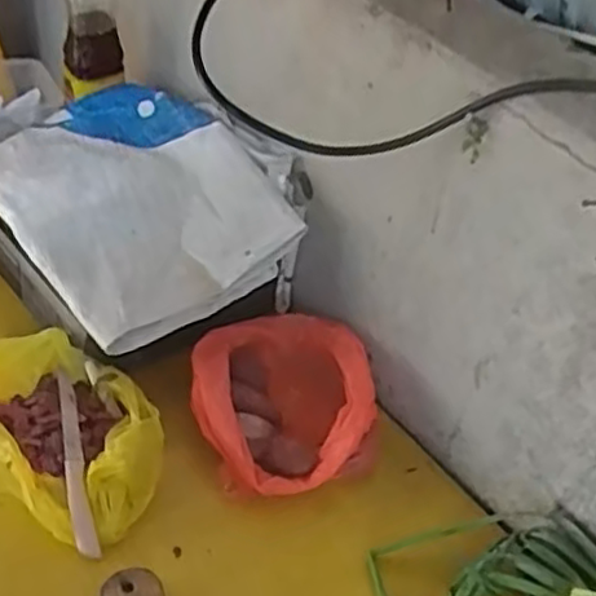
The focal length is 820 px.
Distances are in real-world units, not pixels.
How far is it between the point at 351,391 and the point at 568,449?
22.2cm

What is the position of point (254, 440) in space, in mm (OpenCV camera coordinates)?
(-46, 150, 849)

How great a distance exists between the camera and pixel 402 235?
877mm

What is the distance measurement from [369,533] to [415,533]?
47mm

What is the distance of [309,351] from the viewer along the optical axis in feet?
3.170

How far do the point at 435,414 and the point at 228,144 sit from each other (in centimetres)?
39.8

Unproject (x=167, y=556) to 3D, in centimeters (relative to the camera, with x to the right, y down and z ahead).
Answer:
(-12.6, 25.1, 76.3)

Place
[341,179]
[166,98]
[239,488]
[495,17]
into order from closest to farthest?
[495,17]
[239,488]
[341,179]
[166,98]

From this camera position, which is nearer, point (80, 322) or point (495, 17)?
point (495, 17)

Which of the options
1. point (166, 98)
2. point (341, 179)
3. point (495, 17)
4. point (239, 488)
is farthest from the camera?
point (166, 98)

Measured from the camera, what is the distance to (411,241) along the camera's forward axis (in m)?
0.870

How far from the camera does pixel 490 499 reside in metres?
0.877

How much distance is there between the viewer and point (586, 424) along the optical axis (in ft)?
2.477

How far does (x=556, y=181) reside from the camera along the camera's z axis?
714 millimetres

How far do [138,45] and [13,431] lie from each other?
0.533 meters

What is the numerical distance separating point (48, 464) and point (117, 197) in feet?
1.016

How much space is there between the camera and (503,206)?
766 mm

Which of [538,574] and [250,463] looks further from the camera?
[250,463]

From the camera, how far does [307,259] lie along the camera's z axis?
102.0 centimetres

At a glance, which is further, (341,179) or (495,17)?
(341,179)

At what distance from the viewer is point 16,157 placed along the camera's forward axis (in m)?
1.013

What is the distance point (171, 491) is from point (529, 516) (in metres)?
0.356

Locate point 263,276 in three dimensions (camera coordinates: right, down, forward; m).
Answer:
(-0.041, -0.021, 0.936)
